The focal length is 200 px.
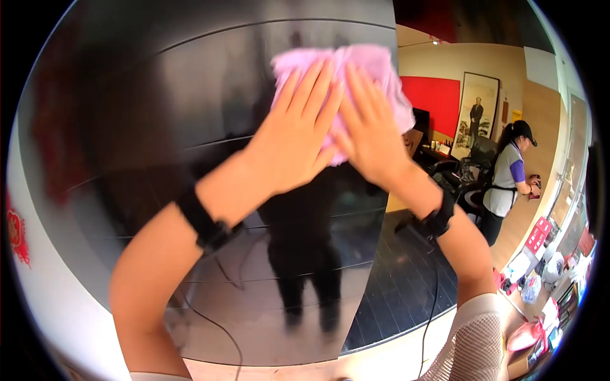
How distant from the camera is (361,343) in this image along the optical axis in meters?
1.069

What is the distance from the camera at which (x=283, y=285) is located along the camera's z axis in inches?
36.55

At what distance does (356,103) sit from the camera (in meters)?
0.214

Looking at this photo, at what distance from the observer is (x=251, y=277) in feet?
2.825

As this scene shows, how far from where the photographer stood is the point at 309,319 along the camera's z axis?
1.084 meters

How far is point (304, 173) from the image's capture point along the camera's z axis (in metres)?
0.219

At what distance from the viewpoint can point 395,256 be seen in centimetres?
176.1

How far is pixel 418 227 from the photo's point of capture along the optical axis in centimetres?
24.5

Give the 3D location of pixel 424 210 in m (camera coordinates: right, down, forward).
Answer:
(0.157, 0.026, 0.219)

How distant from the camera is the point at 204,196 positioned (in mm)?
152

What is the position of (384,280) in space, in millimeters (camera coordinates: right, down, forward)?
(737, 825, 1545)
